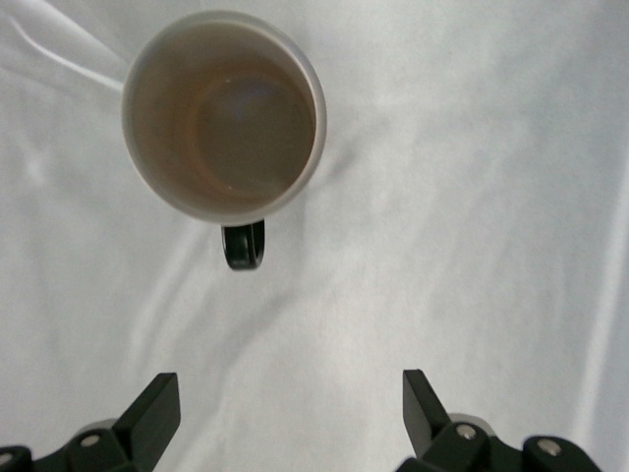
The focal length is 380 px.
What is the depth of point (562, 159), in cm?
26.1
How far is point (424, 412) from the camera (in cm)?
11.8
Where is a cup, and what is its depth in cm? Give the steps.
Location: (223, 105)
Endpoints: (161, 196), (303, 54)
Apparent size = sqrt((303 - 161)^2 + (196 - 54)^2) = 201 px
Real size: about 11.8 cm
Depth = focal length * real size / apparent size = 380 * 11.8 / 201 = 22.3 cm
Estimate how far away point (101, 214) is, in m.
0.261
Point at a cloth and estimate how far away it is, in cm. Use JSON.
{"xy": [450, 245], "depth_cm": 27.1}
